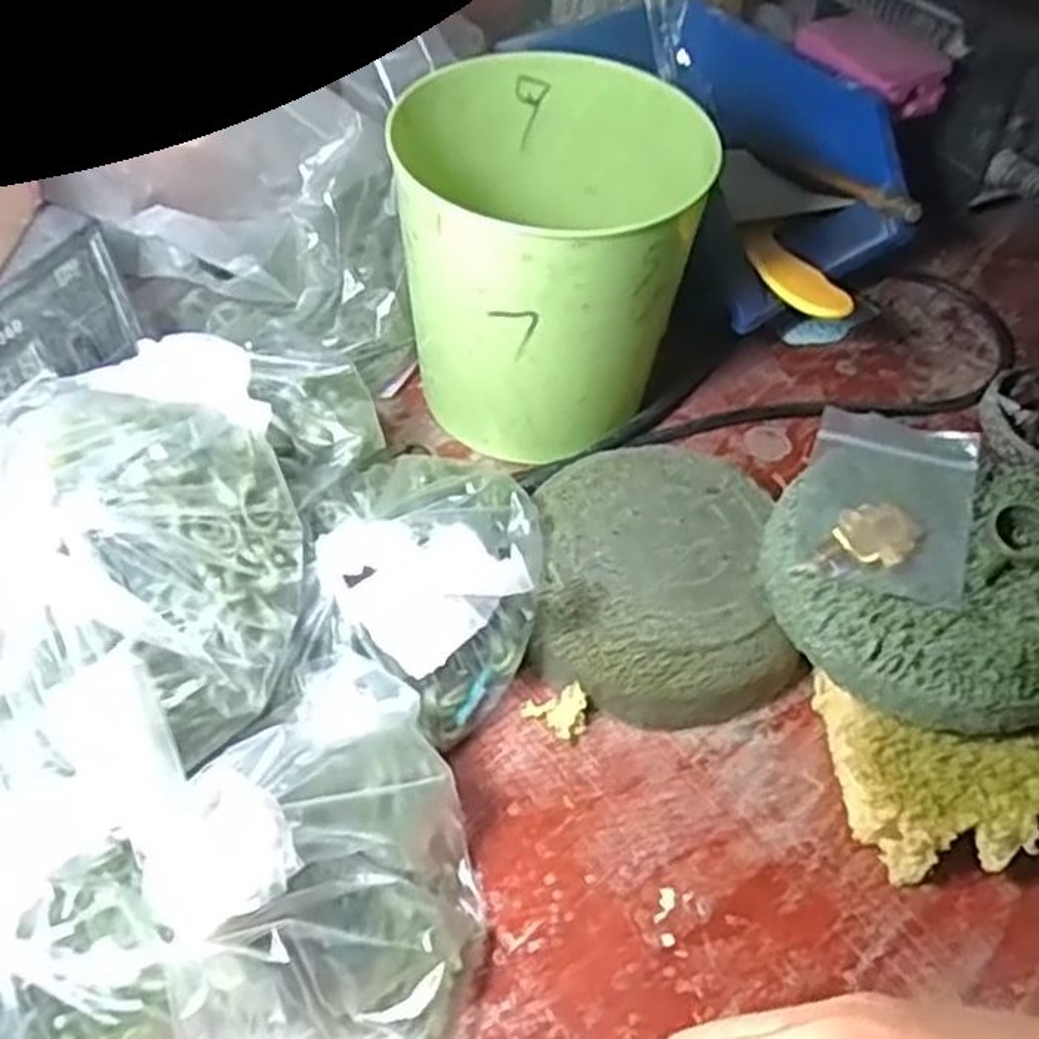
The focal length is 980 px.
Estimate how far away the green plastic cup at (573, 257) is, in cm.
38.6
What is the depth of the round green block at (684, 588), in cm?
34.9
